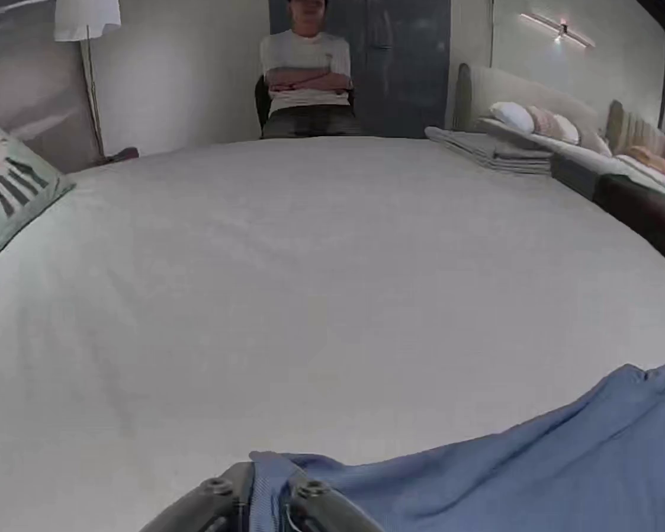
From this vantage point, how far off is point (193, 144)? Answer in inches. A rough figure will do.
88 in
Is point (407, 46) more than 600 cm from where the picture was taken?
no
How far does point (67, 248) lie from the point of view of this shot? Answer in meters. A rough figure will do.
0.42 m
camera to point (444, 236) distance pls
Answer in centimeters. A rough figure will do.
47 cm
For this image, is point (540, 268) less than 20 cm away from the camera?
no
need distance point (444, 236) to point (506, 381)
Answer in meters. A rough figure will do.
0.26 m
